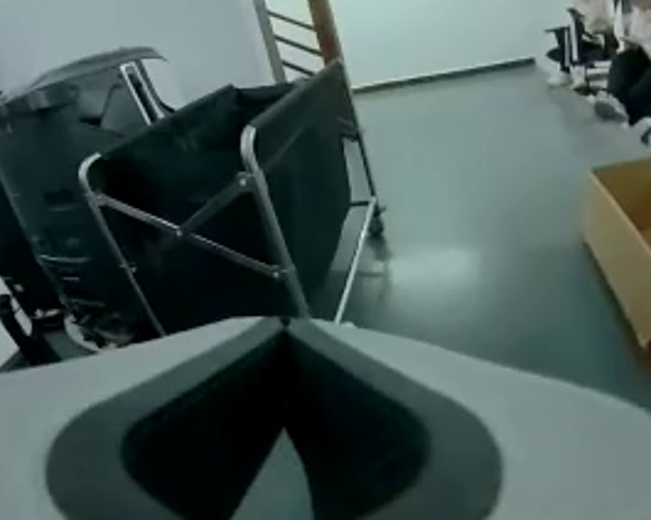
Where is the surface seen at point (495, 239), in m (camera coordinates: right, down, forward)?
(0.672, -0.058, 1.455)

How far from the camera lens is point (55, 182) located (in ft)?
3.02

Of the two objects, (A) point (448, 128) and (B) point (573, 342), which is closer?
(B) point (573, 342)

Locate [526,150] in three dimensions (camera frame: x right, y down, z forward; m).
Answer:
(1.163, -0.558, 1.949)

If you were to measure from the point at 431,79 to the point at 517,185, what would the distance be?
8.193ft

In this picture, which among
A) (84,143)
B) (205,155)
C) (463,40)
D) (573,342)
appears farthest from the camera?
(463,40)

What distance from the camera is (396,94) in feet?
11.33

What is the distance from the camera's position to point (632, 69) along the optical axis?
189.1 cm

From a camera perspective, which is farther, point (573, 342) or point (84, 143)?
point (573, 342)

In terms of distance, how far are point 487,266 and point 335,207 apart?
0.62 meters

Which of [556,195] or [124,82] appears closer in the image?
[124,82]

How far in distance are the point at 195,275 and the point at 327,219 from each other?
1.376 ft

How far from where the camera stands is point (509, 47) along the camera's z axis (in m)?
3.22

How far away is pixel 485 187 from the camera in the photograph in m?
1.76

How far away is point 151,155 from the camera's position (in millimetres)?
760

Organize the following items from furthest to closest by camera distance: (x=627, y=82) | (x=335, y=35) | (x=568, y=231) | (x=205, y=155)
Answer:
1. (x=335, y=35)
2. (x=627, y=82)
3. (x=568, y=231)
4. (x=205, y=155)

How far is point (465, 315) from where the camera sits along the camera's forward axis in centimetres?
121.9

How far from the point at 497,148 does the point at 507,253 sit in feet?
3.23

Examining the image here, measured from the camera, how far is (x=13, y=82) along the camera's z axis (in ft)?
4.96

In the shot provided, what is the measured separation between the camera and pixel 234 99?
1.37m

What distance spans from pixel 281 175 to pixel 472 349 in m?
0.77

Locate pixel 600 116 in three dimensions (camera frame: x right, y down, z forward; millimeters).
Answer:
(1829, -801, 2040)

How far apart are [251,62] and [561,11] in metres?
3.47
